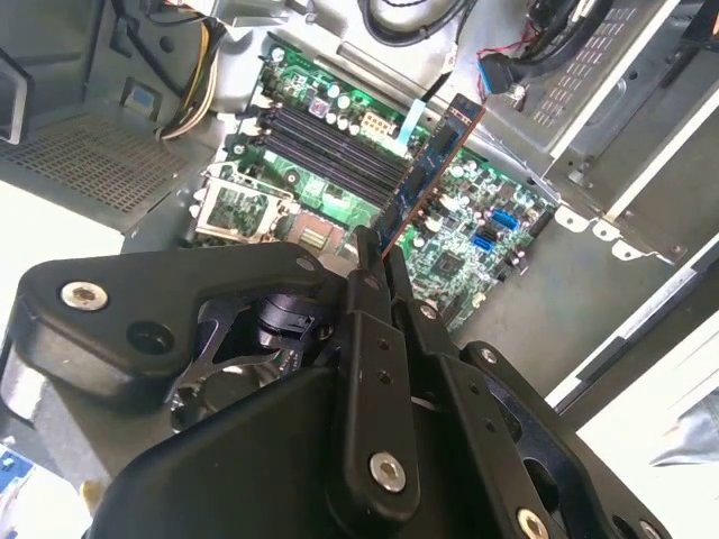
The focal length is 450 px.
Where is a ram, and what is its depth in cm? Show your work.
Location: (429, 163)
Endpoints: (378, 243), (471, 101)
Span in pixels = √((471 − 378)² + (243 − 101)²) = 170 px
Actual span ≈ 5.5 cm
Depth = focal length × actual span / span in pixels = 450 × 5.5 / 170 = 14.6 cm
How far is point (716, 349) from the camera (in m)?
0.452
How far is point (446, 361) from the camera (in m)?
0.096
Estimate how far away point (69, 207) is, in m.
0.204
